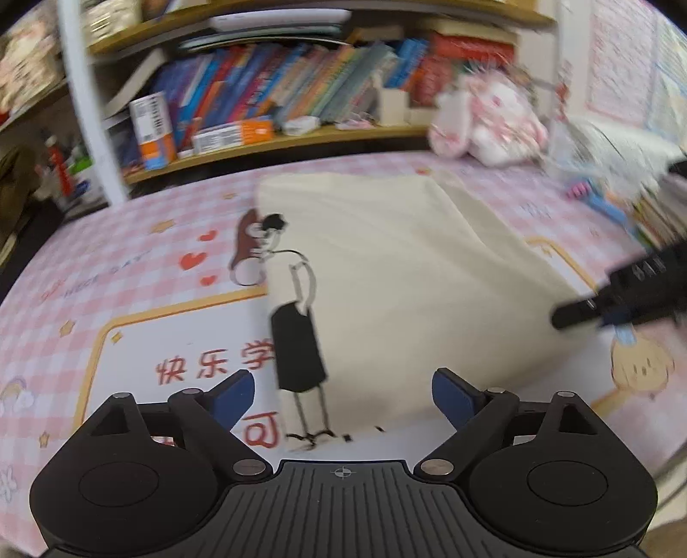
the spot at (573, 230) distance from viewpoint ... 0.346 m
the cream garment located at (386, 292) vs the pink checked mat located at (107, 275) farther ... the pink checked mat
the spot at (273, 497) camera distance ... 0.050 m
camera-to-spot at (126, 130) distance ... 0.509 m
